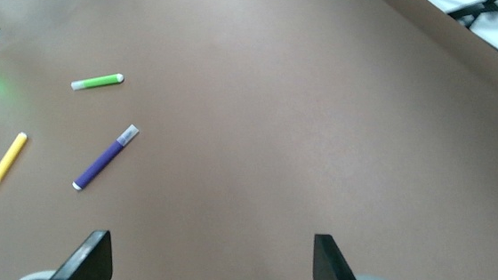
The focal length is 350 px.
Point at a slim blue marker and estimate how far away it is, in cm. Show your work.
Pixel: (128, 134)
Edge pixels: (75, 188), (135, 128)
Apparent size = √((135 − 75)² + (188 − 128)²) = 85 px
True size ≈ 13.1 cm
Distance from the camera = focal length × true size / apparent size = 350 × 13.1 / 85 = 53.9 cm
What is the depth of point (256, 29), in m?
0.587
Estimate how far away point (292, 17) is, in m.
0.569
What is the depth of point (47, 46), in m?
0.883
